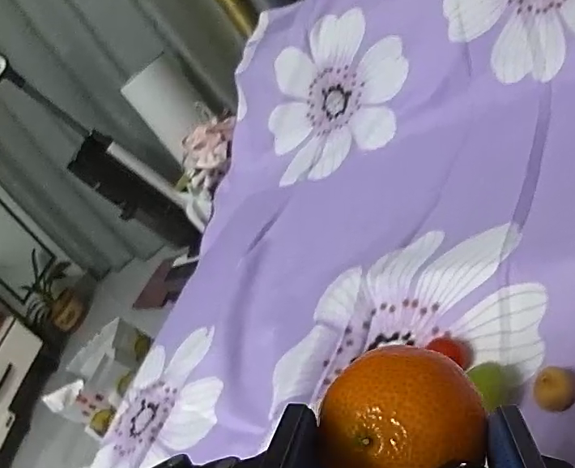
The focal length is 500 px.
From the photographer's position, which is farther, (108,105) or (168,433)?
(108,105)

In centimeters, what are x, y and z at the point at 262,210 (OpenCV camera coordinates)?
(-3.5, -3.3, 69.5)

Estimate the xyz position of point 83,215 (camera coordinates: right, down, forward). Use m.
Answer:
(-0.974, -0.105, 2.226)

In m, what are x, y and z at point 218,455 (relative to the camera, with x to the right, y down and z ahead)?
(-0.068, 0.191, 0.409)

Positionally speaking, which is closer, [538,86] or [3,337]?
[538,86]

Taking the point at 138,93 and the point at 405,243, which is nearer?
the point at 405,243

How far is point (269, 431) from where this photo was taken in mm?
383

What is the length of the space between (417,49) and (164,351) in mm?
483

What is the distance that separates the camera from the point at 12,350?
1900 mm

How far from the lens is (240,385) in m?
0.454

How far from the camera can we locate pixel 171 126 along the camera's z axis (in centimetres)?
128.6

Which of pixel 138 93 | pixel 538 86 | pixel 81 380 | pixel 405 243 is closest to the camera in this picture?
pixel 405 243

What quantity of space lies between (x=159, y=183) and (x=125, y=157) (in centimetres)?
14.0

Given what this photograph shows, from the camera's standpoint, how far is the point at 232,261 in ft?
2.113

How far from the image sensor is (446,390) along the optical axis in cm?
10.3

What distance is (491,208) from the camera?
0.394 metres

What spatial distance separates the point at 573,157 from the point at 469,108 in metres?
0.181

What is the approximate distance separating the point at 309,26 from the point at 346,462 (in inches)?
26.57

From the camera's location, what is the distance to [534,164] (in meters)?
0.411

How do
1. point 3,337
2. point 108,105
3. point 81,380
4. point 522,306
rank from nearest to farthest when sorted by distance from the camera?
point 522,306, point 81,380, point 108,105, point 3,337

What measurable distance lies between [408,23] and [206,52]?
0.853 m

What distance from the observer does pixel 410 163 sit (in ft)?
1.808

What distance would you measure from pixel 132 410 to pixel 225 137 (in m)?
0.529
